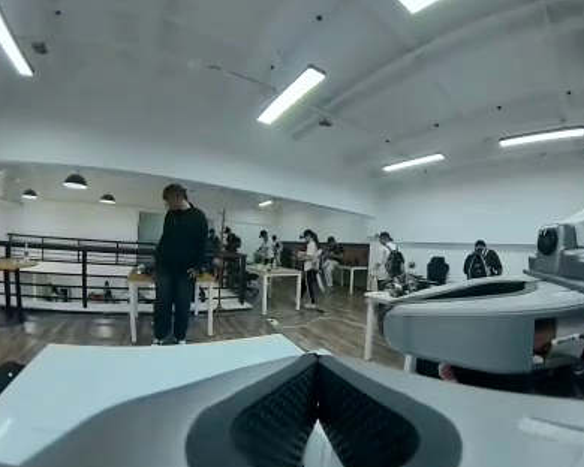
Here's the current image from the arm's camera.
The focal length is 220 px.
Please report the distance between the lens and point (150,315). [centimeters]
279.8
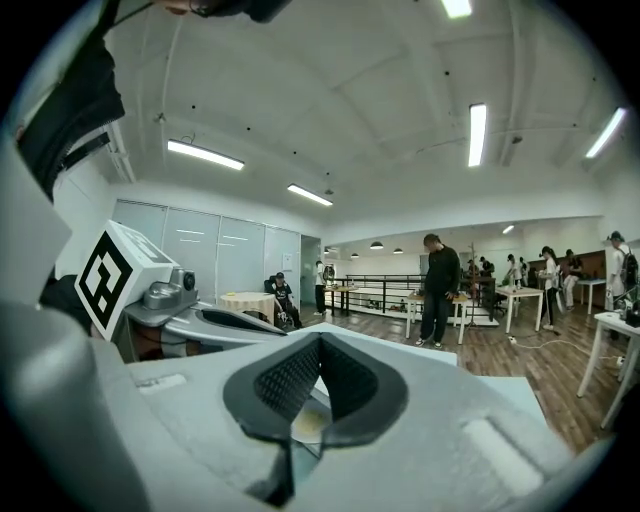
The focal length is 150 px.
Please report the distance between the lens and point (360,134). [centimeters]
204.4
